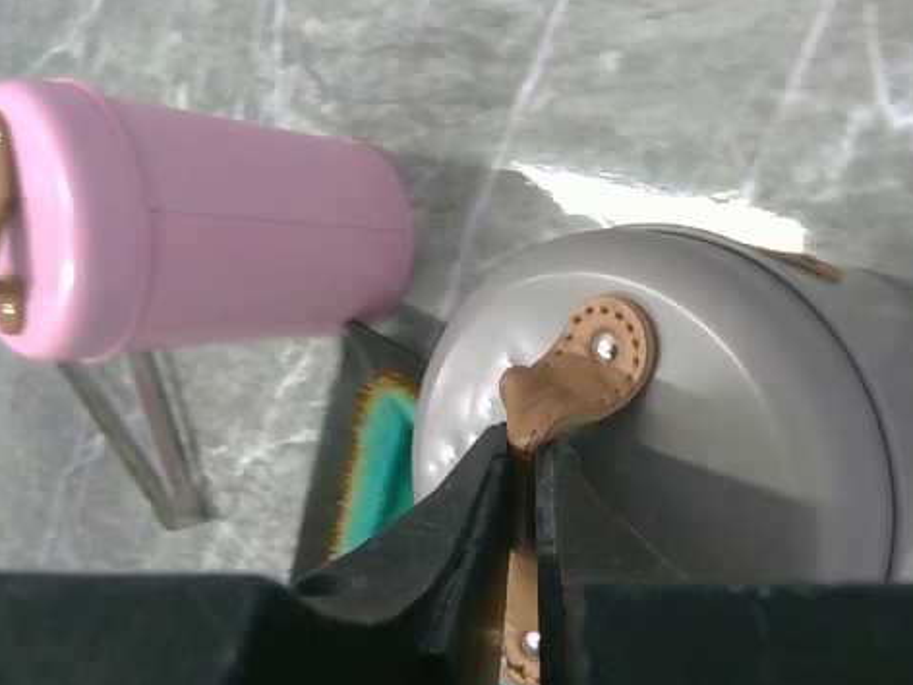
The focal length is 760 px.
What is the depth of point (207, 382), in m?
0.496
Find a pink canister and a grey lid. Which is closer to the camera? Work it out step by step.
Pink canister: at (122, 225), depth ≈ 26.5 cm
Grey lid: at (745, 463), depth ≈ 13.7 cm
Comparison: 13.7 < 26.5
Answer: grey lid
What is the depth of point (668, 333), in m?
0.143
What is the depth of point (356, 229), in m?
0.355
